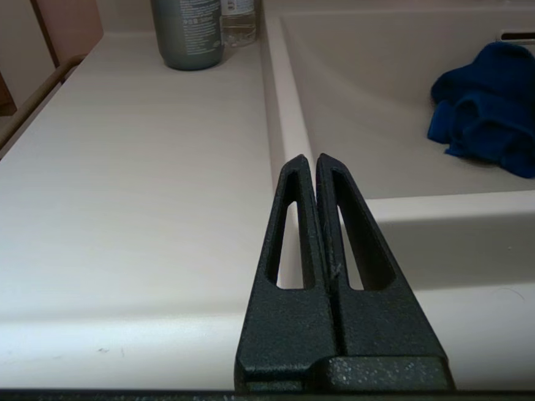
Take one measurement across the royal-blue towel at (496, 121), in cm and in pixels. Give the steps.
Actual size ≈ 13.4 cm
Endpoints: (474, 59), (515, 174)
Size in the image = √((515 - 474)² + (174 - 59)²) = 122 px
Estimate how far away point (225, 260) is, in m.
0.246
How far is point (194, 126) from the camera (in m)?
0.366
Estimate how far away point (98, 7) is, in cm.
54.0
